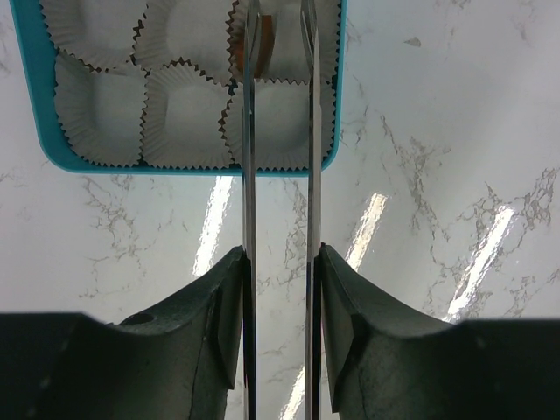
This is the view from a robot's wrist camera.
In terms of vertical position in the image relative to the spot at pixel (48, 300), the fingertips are further up.
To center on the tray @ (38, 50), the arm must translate left.
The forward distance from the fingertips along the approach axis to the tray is 12.6 centimeters.
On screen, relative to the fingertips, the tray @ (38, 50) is higher.
